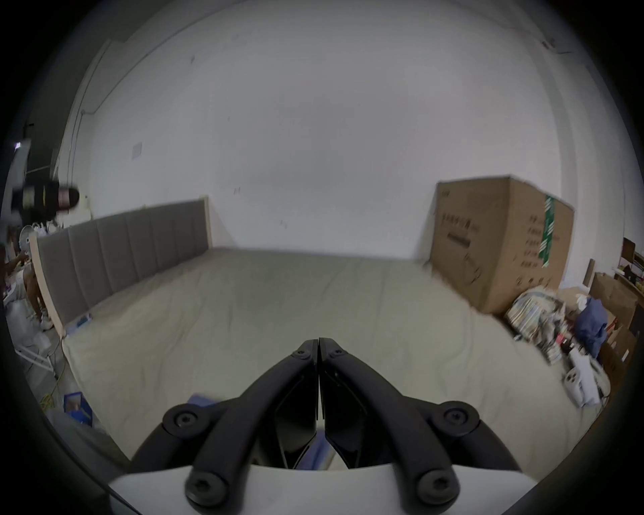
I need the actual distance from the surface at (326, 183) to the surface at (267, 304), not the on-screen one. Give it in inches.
30.1 inches
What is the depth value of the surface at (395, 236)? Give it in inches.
42.3 inches
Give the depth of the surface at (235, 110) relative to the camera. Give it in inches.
37.7 inches
